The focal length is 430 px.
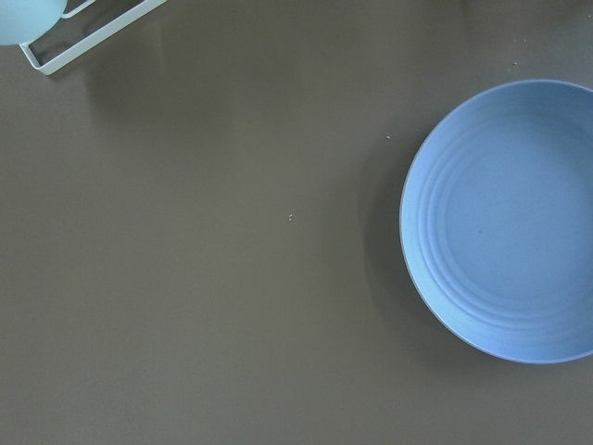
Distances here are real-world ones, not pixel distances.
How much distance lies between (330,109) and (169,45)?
150 millimetres

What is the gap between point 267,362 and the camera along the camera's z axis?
370 millimetres

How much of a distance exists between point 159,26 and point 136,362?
0.953ft

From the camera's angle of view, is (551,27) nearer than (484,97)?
No

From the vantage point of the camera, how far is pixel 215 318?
370 millimetres

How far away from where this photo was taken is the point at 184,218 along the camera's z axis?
0.37 meters

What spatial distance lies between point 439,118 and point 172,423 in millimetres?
349

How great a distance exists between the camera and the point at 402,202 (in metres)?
0.35

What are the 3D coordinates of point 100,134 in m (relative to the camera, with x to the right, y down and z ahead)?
(-0.169, -0.078, 0.371)

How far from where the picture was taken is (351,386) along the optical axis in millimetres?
370

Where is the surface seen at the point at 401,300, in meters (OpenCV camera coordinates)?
(0.090, 0.065, 0.371)

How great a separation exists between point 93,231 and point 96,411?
155mm

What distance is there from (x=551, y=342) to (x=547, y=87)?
21.0 centimetres

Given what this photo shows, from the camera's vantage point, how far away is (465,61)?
1.222 ft

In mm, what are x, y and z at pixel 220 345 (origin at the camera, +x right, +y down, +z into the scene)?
(-65, 103, 370)

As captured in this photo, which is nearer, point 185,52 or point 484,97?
point 484,97

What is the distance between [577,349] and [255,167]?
1.009 feet

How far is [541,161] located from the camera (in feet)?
1.21

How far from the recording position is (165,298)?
370 mm

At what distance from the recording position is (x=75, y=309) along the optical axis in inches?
14.57
